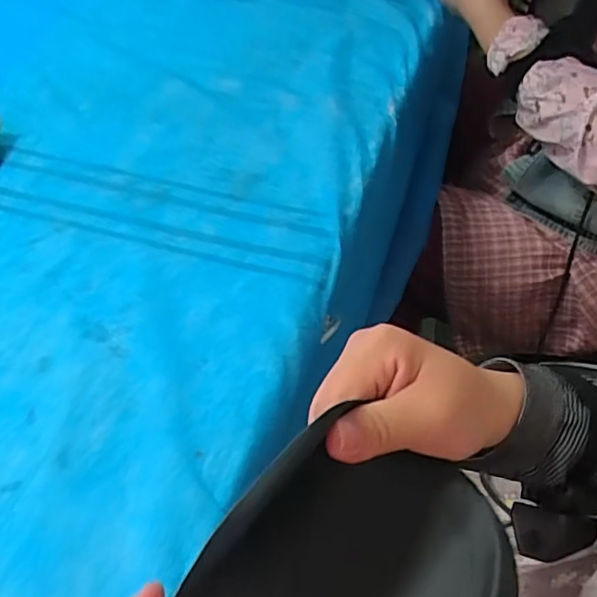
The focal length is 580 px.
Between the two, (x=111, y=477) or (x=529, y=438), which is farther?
(x=111, y=477)

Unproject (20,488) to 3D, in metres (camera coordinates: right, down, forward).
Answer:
(-0.181, 0.127, 0.386)

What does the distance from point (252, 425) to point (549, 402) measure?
0.202m

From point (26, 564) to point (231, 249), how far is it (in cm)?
28.4

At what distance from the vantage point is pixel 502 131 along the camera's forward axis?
3.031 feet

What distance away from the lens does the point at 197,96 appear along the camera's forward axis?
651 mm

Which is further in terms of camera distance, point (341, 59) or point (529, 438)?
point (341, 59)

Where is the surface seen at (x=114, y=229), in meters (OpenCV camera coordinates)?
(-0.159, -0.057, 0.537)

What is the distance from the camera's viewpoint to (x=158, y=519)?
0.361 metres

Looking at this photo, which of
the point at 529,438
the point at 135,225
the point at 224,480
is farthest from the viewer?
the point at 135,225

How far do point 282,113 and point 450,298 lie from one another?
314 mm

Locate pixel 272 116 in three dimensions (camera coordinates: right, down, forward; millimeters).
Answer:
(-23, -182, 626)

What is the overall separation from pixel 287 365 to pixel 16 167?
34.7 cm

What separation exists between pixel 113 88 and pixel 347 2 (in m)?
0.314

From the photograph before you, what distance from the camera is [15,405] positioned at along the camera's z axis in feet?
1.394

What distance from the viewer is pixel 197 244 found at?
522 millimetres

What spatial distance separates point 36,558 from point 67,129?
1.428 ft

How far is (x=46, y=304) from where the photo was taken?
0.484m

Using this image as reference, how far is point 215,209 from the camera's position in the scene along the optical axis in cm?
55.2

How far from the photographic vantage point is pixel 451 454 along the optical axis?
9.91 inches

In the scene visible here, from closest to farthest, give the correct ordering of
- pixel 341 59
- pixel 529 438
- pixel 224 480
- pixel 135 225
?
pixel 529 438, pixel 224 480, pixel 135 225, pixel 341 59

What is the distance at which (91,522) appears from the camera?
36.4 cm

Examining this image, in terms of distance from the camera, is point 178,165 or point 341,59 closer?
point 178,165
